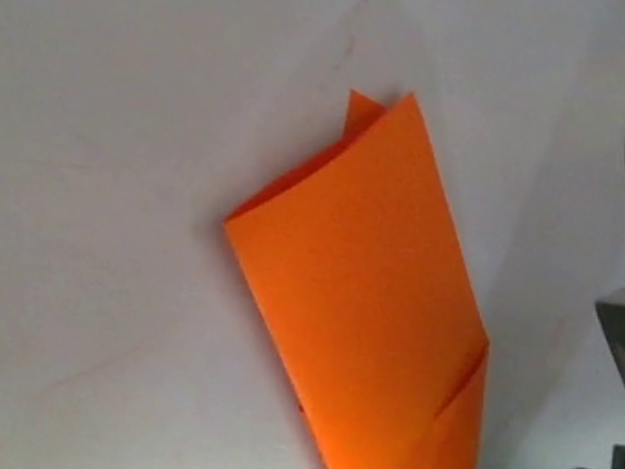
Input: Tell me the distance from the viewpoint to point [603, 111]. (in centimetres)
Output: 36.1 centimetres
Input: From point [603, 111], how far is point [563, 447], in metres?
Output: 0.163 metres
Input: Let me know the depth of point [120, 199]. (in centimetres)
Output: 16.8 centimetres
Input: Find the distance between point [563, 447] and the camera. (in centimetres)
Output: 31.7 centimetres
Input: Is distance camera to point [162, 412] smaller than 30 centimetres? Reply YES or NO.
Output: YES
